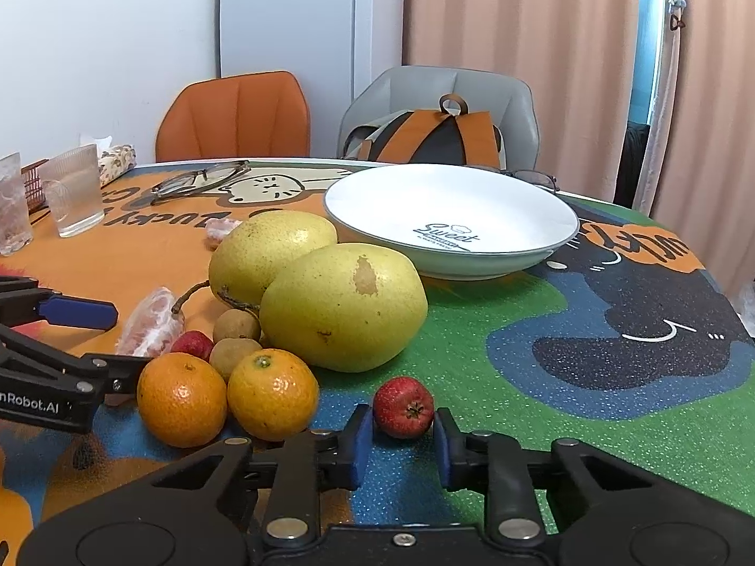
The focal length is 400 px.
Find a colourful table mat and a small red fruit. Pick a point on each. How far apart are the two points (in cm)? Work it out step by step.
Colourful table mat: pixel (499, 341), depth ≈ 22.1 cm
Small red fruit: pixel (405, 406), depth ≈ 14.1 cm
Offset across the image ≈ 5.7 cm
Depth offset = 22.1 - 14.1 = 8.0 cm
Distance = sqrt(offset across the image^2 + depth offset^2) = sqrt(5.7^2 + 8.0^2) = 9.8 cm
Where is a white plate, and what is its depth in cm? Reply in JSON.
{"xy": [552, 219], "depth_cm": 30.6}
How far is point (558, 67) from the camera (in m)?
1.171
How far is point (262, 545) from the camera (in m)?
0.053
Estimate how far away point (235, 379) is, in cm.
14.6
